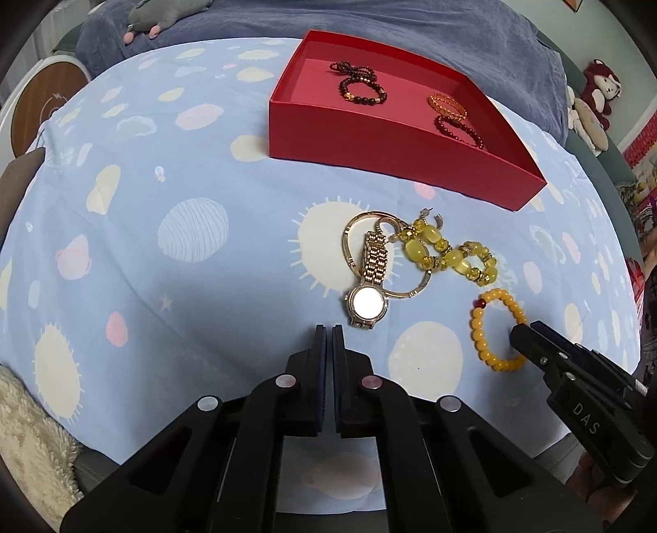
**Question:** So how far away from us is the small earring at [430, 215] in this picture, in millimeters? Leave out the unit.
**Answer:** 174

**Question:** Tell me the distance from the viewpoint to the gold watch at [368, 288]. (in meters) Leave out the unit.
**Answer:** 0.134

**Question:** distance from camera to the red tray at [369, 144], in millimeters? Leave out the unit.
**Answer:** 154

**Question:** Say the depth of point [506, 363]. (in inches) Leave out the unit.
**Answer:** 5.2

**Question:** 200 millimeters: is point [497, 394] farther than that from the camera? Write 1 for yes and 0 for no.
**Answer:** 0

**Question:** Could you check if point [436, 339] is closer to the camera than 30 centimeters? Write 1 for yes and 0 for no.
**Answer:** 1

